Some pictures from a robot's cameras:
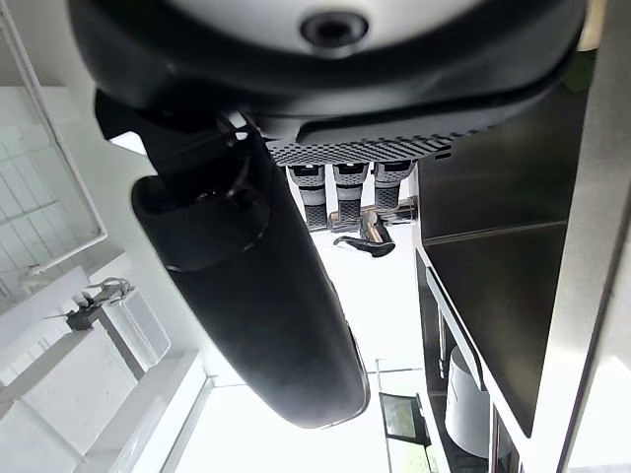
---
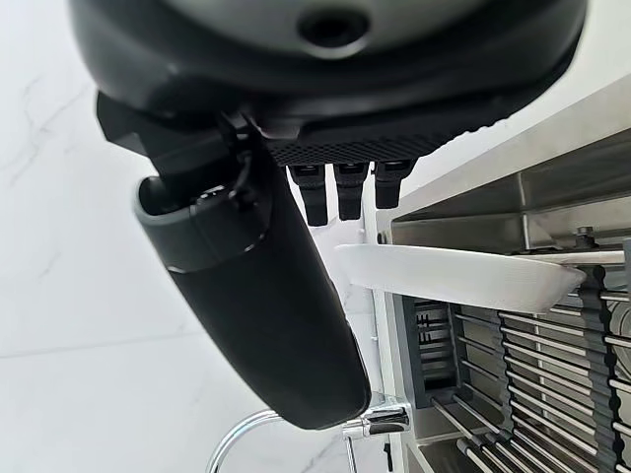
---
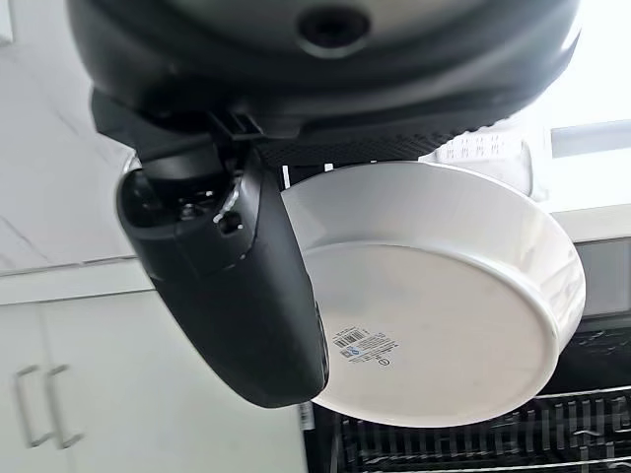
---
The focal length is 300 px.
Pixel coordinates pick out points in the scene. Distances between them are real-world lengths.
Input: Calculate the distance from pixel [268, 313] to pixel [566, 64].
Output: 3 inches
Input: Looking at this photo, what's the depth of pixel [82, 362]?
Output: 17 inches
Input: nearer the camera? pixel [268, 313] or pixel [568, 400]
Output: pixel [268, 313]
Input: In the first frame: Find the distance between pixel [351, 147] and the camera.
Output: 3 inches
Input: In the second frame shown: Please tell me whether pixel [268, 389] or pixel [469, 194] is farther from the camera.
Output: pixel [469, 194]
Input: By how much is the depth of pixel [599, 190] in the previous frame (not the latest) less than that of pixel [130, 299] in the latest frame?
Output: 10 inches
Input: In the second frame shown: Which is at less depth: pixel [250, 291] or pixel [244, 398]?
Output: pixel [250, 291]
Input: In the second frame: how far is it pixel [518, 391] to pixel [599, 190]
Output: 8 inches
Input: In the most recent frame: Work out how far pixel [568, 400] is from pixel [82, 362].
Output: 26 inches
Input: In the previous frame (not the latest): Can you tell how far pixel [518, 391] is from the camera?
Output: 11 inches
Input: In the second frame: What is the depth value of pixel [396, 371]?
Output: 19 inches
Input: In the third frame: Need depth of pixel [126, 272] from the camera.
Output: 15 inches
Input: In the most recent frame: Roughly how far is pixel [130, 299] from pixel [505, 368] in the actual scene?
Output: 18 inches
